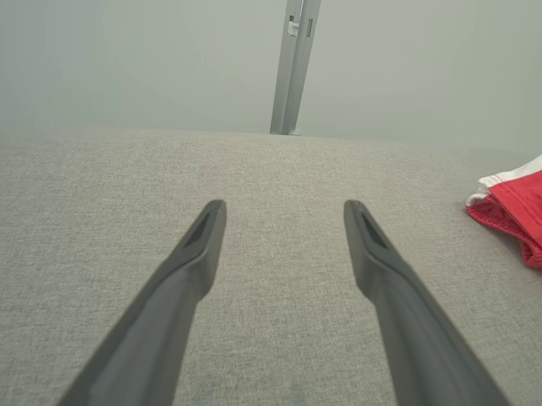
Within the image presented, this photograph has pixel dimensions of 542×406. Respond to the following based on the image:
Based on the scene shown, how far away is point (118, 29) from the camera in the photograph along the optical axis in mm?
566

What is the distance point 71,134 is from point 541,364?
0.49 metres

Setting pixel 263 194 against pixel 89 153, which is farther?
pixel 89 153

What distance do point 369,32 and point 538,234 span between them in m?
0.58

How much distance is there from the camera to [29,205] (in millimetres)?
237

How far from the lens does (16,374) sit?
5.78 inches

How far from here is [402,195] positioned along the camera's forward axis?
31.8 centimetres

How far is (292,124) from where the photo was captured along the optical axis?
0.76 m

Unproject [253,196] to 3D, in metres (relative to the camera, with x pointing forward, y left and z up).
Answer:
(0.281, 0.016, 0.006)

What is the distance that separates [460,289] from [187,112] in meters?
0.64

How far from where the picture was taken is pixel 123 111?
0.67m

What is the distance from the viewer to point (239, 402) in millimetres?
153

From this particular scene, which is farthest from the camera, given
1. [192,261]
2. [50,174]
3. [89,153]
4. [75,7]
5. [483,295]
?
[75,7]

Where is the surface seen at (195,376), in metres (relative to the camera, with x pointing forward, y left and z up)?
(0.158, 0.040, -0.092)

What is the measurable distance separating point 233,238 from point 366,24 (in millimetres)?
634

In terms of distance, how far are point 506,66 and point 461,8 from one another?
0.23 meters

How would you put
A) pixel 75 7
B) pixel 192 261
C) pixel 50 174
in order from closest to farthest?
pixel 192 261
pixel 50 174
pixel 75 7

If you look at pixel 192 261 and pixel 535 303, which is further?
pixel 535 303

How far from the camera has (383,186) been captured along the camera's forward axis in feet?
1.08

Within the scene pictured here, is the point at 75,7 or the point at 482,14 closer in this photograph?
the point at 75,7

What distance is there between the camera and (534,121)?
0.86 meters

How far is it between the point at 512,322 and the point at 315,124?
0.64 meters

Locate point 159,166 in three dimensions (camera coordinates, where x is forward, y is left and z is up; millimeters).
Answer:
(306, 115, 38)
